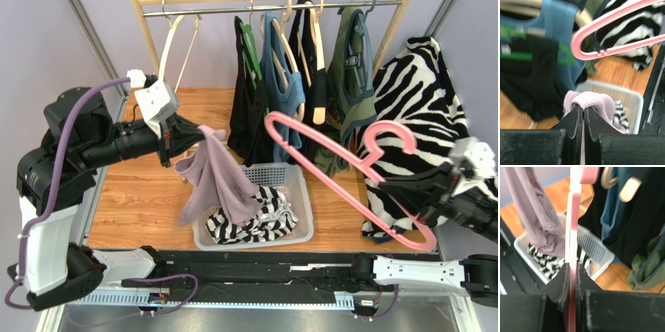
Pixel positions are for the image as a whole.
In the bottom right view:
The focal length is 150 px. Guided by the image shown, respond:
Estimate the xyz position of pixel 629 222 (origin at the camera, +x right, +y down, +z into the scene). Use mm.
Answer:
(120, -70, 386)

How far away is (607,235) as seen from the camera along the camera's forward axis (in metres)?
0.484

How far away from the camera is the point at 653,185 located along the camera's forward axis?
300mm

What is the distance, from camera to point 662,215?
50.8cm

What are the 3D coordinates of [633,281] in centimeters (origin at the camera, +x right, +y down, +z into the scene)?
(19.3, 12.4, 58.0)

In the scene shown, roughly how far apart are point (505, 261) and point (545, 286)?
2.184ft

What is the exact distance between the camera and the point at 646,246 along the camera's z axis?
0.569 meters

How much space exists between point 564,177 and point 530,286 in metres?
0.830

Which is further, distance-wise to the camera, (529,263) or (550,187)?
(550,187)

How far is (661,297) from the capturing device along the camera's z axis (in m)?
0.034

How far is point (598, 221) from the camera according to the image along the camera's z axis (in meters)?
0.525

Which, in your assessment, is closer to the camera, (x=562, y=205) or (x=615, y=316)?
(x=615, y=316)

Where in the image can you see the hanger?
(573,218)

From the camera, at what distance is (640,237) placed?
439 millimetres

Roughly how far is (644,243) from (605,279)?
205 mm

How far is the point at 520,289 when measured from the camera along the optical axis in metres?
0.588

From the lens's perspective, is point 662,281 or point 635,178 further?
point 662,281

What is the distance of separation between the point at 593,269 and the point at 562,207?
438 millimetres
